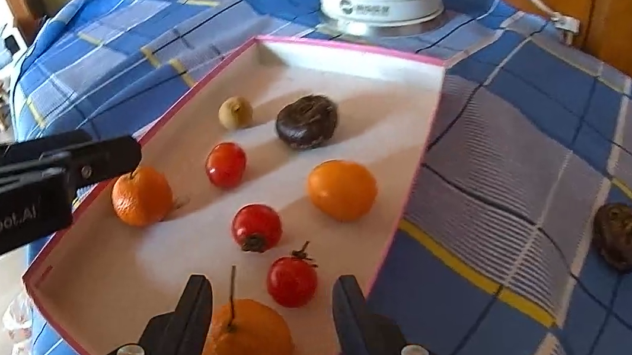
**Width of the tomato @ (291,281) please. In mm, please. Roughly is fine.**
27 millimetres.

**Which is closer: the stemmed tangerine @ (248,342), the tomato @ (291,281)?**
The stemmed tangerine.

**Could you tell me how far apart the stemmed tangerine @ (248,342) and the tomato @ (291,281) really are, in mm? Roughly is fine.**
39 millimetres.

